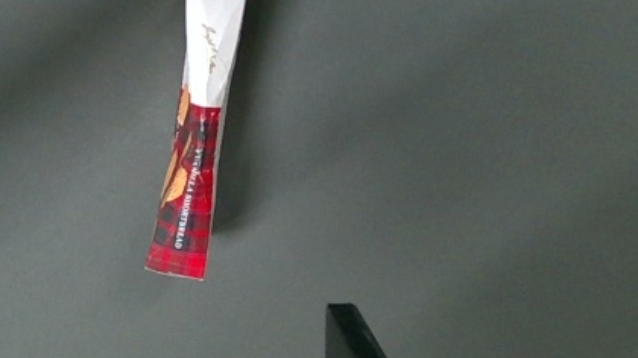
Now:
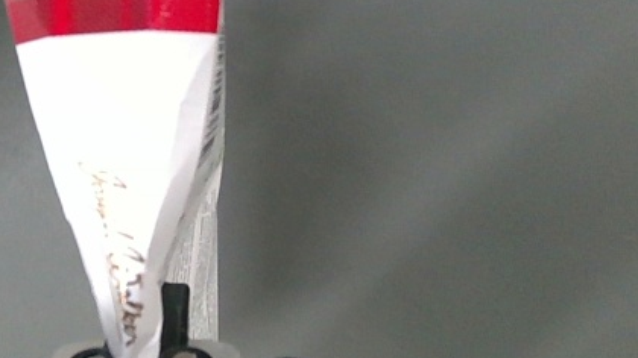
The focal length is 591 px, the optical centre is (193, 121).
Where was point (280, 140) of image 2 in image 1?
[338, 122]
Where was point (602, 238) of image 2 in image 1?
[615, 232]
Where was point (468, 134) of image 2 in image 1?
[499, 131]
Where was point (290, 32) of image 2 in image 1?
[354, 36]
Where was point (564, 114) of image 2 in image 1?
[587, 122]
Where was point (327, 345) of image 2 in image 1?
[363, 294]
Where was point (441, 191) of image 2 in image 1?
[471, 177]
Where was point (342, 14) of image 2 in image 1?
[398, 24]
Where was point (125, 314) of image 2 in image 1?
moved
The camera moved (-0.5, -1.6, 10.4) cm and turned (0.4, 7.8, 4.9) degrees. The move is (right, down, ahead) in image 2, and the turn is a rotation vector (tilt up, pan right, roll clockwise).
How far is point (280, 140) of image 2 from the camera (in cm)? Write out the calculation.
Same point in image 1: (338, 122)
Lens distortion: small
Corrected for the turn = (338, 122) rotated by (-0.4, -7.8, -4.9) degrees = (255, 117)
Disparity in x = 255 - 280 = -25 px
Pixels from centre = 255 - 193 = 62 px
Depth = (focal length · move right - pixels from centre · move ahead) / disparity = (591 · (-0.5) - 62 · 10.4) / (-25) = (-295.5 - 644.8) / (-25) = -940.3 / (-25) = 37.6 cm
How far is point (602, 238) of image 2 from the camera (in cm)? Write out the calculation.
Same point in image 1: (615, 232)
Lens distortion: small
Corrected for the turn = (615, 232) rotated by (-0.4, -7.8, -4.9) degrees = (511, 197)
Disparity in x = 511 - 602 = -91 px
Pixels from centre = 511 - 193 = 318 px
Depth = (focal length · move right - pixels from centre · move ahead) / disparity = (591 · (-0.5) - 318 · 10.4) / (-91) = (-295.5 - 3307.2) / (-91) = -3602.7 / (-91) = 39.6 cm
